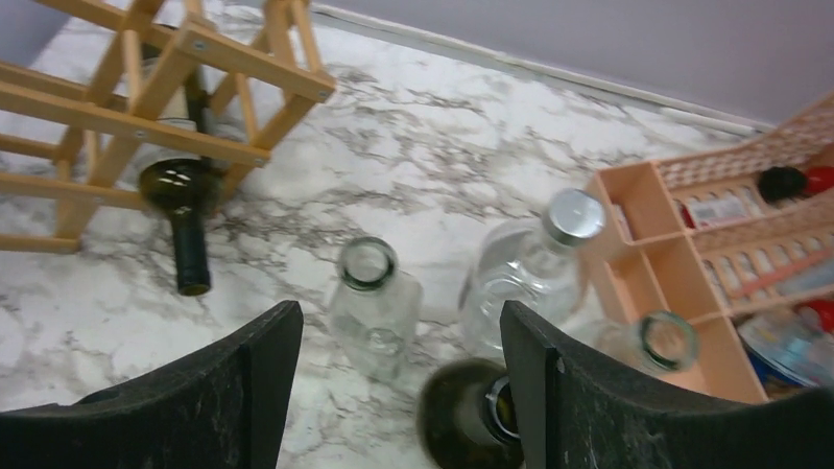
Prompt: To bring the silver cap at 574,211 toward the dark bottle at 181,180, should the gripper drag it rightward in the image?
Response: no

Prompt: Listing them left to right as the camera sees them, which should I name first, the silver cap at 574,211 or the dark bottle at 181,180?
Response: the dark bottle

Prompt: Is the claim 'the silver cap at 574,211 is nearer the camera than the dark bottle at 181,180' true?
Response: yes

